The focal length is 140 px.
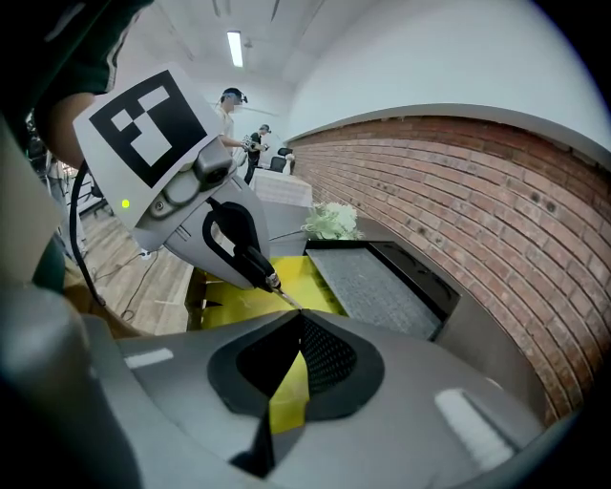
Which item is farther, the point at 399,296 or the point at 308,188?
the point at 308,188

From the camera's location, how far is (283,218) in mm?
484

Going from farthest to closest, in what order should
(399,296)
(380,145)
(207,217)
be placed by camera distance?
(380,145), (399,296), (207,217)

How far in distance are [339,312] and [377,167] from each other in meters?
1.025

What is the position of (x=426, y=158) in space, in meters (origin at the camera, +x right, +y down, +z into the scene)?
(0.642, -0.428, 0.556)

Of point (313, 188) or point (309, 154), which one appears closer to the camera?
point (313, 188)

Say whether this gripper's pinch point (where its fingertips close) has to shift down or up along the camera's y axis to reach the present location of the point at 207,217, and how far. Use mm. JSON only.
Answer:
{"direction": "up", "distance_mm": 73}

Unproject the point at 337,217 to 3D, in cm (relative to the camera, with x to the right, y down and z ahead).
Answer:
(10.4, -6.9, 42.3)

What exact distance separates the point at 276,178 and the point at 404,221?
123.4 cm

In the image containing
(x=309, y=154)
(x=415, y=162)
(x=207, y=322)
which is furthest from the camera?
(x=309, y=154)

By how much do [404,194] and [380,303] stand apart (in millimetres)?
787

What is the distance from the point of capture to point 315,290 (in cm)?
23.7

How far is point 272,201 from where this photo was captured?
0.612 m

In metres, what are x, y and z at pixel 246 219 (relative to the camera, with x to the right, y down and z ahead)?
(-0.057, -0.021, 0.142)

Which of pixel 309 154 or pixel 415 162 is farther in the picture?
pixel 309 154

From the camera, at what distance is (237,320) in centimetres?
16.2

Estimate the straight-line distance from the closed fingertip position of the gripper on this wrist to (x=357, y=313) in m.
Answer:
0.084

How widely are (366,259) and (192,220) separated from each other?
26.6 centimetres

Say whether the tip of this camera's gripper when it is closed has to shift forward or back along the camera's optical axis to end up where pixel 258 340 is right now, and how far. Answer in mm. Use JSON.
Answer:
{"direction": "back", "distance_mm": 49}

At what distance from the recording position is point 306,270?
261mm

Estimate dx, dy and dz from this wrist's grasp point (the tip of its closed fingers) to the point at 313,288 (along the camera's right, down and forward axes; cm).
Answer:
(2.5, 3.1, 13.4)

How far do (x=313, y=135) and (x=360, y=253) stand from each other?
7.730 feet

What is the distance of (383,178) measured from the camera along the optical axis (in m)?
0.836

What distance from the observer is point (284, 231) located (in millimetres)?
405

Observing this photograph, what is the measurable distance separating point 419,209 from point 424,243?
173 millimetres

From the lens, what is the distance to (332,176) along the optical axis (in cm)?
142.5

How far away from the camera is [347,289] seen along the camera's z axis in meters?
0.176
